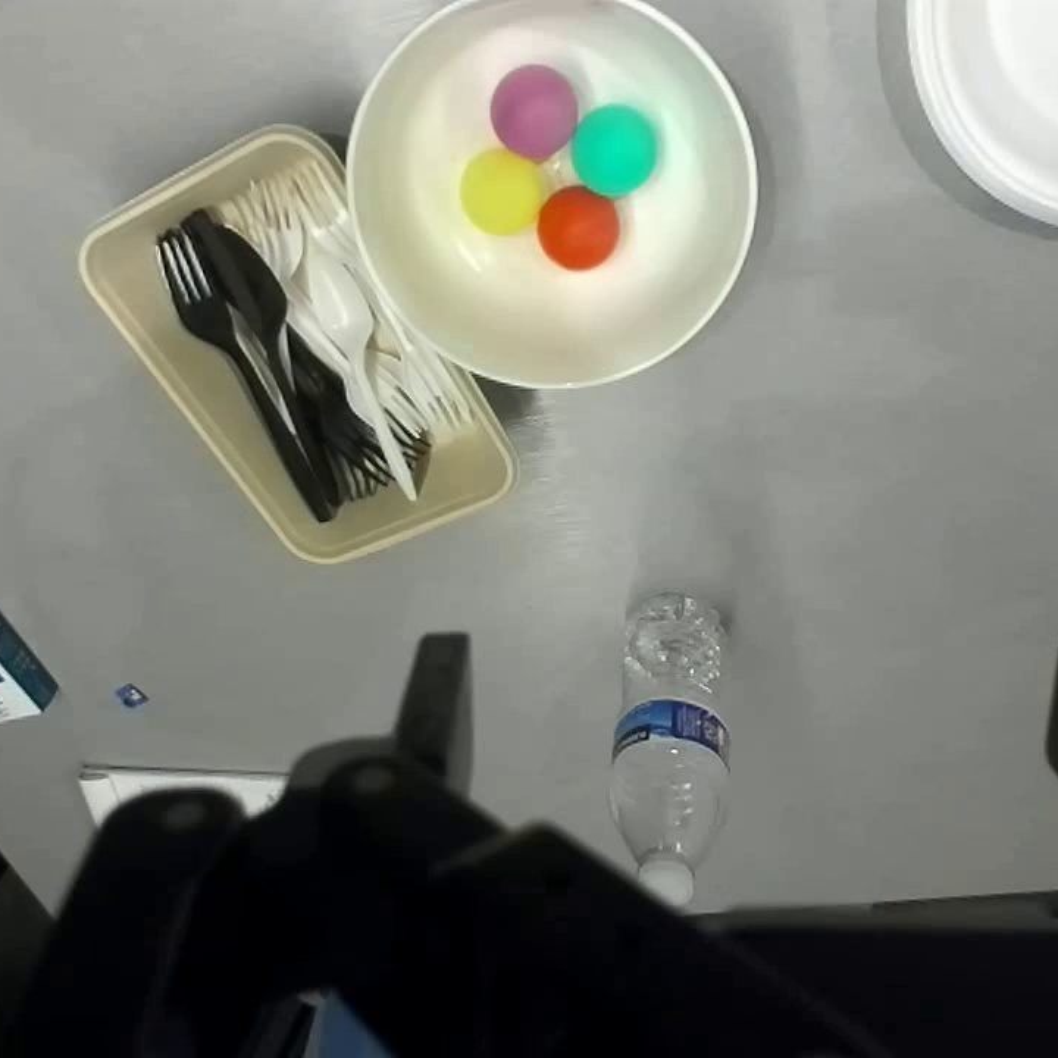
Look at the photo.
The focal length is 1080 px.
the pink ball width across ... 3.9 centimeters
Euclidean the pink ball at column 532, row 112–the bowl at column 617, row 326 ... 10.6 centimeters
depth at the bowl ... 52.0 centimeters
